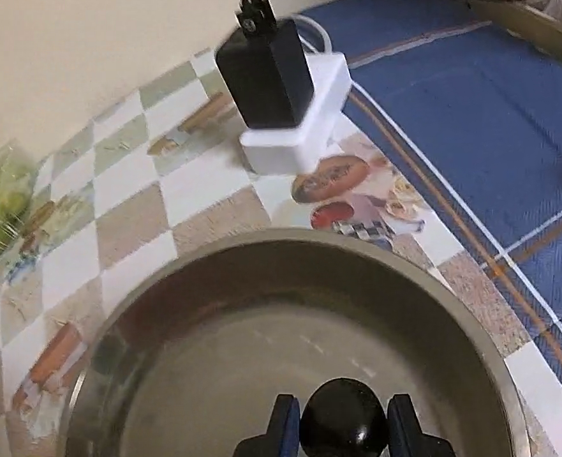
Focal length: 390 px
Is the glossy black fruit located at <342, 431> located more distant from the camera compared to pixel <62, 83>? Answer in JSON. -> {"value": false}
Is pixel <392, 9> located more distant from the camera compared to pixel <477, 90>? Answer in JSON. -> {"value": true}
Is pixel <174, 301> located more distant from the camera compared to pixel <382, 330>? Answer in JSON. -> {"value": true}
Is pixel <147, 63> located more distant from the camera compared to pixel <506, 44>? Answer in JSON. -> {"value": true}
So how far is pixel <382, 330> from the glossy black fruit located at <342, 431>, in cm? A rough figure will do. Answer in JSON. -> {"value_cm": 9}
